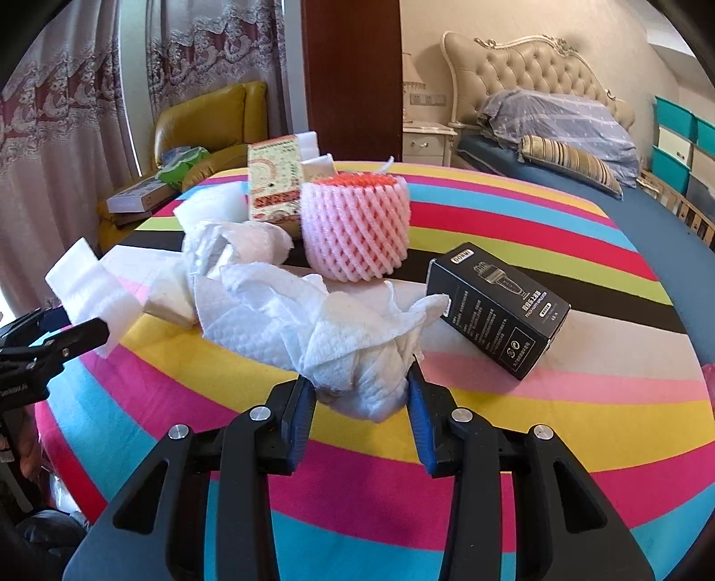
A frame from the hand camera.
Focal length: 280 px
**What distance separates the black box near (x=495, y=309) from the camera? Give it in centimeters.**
13.2

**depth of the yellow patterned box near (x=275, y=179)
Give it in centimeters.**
21.6

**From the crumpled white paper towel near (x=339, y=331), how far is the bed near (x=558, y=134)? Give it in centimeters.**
174.2

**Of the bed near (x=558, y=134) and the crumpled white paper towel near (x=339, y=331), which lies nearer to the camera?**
crumpled white paper towel

